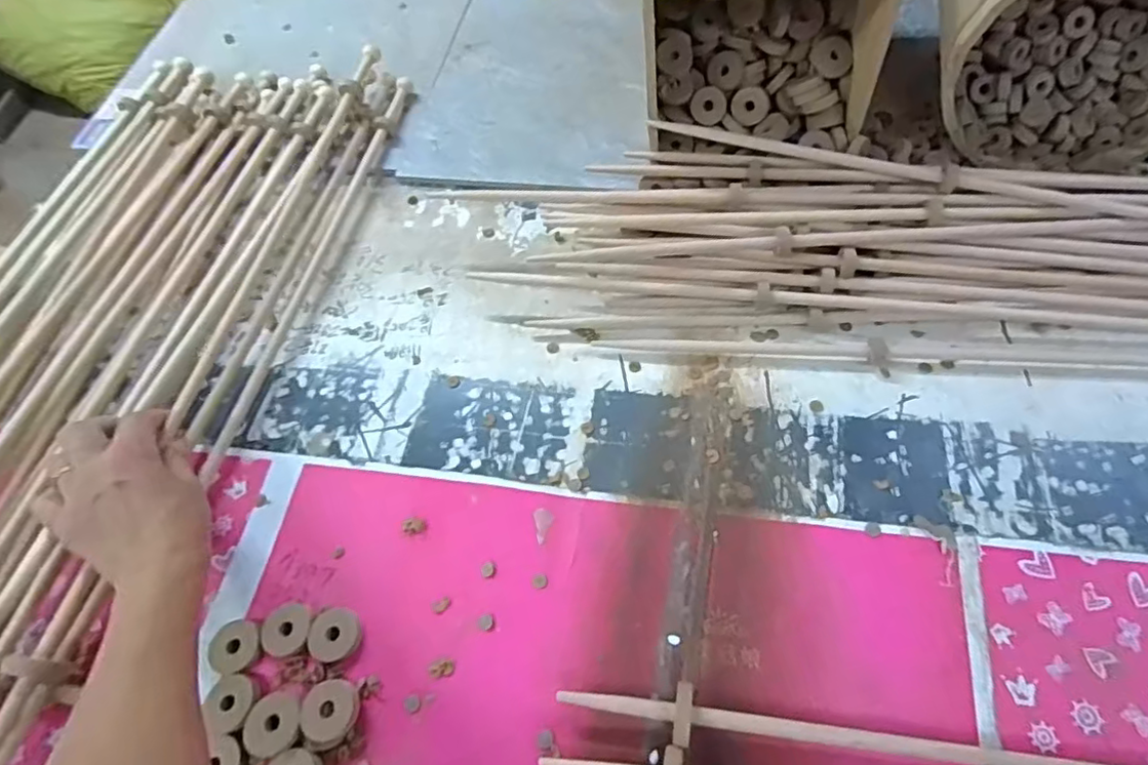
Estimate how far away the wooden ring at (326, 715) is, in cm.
41.2
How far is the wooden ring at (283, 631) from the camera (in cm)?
44.6
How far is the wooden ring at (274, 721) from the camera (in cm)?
41.0
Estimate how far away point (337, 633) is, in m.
0.440
